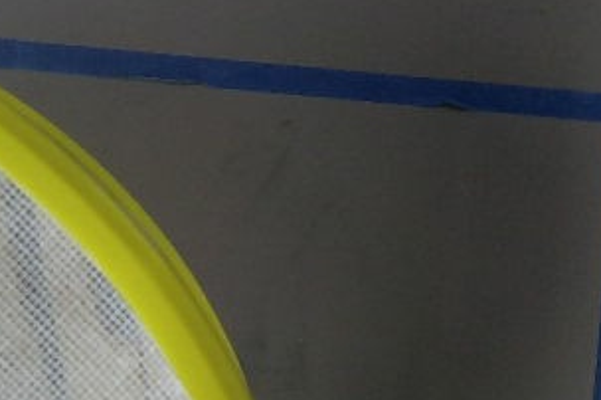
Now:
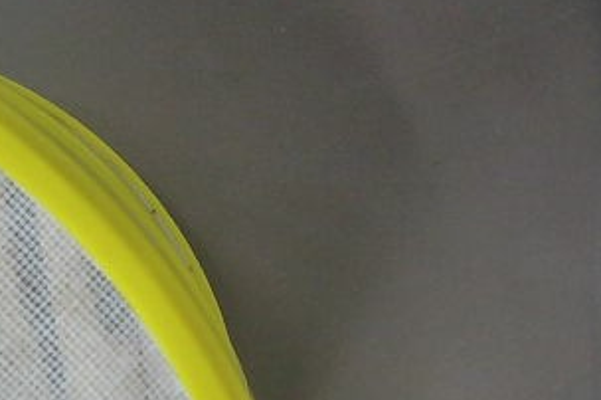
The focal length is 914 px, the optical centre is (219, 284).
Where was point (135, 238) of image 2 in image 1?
moved
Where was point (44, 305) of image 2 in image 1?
moved
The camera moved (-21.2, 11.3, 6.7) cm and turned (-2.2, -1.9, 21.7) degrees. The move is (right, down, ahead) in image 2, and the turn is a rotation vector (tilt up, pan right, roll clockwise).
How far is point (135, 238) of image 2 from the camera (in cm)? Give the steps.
Same point in image 1: it moved, so can't triangulate
Depth ~ 12.8 cm
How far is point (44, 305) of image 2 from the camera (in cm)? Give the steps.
Same point in image 1: it moved, so can't triangulate
Depth ~ 15.9 cm
